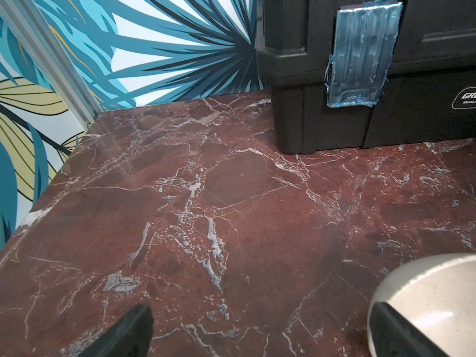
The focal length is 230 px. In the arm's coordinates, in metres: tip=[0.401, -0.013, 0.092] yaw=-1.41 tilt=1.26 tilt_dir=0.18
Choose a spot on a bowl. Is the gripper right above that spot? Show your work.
Bowl: at (457, 298)
Where the gripper would land: (269, 354)
Error right in the picture ≈ 0.104 m
Error up in the picture ≈ 0.014 m
Picture right, in the arm's axes = (cos(yaw), sin(yaw)) = (cos(-1.41), sin(-1.41)) = (0.160, -0.987)
Picture up, in the arm's axes = (-sin(yaw), cos(yaw)) = (0.987, 0.160)
Move = error right × picture right + error up × picture up = 0.104 × (0.160, -0.987) + 0.014 × (0.987, 0.160) = (0.030, -0.100) m
Goal = tip + move = (0.401, -0.013) + (0.030, -0.100) = (0.431, -0.113) m
Length of the move = √(0.030² + (-0.100)²) = 0.104 m
Lined up (within 0.02 m)? 0.104 ≥ 0.02, so no
